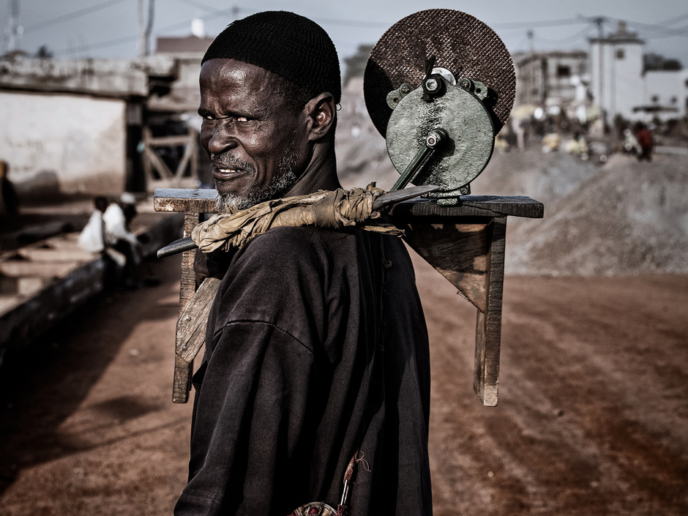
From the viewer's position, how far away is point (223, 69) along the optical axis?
4.60 feet

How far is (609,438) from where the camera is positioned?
558 centimetres

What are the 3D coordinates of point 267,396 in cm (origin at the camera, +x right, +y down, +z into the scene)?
(-14, 25, 116)

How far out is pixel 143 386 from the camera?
677 cm

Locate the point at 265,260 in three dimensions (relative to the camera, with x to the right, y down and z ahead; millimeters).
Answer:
(-150, 4, 1208)

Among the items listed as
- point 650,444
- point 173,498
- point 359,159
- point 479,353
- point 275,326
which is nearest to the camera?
point 275,326

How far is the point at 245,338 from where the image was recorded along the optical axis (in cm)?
117

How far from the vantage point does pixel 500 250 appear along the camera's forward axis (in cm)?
171

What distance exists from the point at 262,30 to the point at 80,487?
4.41m

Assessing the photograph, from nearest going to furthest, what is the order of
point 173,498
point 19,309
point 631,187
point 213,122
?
point 213,122, point 173,498, point 19,309, point 631,187

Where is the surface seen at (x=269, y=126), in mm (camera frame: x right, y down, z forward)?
(-166, -292, 1412)

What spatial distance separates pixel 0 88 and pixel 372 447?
20.6 meters

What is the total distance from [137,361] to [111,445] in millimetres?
2142

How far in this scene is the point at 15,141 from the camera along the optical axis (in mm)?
18738

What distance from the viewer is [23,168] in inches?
743

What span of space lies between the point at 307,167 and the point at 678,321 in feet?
30.4

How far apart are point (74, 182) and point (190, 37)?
31.6m

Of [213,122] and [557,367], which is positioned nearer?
[213,122]

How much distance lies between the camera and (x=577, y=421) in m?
5.93

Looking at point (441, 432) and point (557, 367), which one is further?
point (557, 367)

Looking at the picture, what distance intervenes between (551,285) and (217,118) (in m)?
11.4

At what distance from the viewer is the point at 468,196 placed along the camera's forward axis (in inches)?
67.6

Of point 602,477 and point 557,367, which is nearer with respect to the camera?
point 602,477
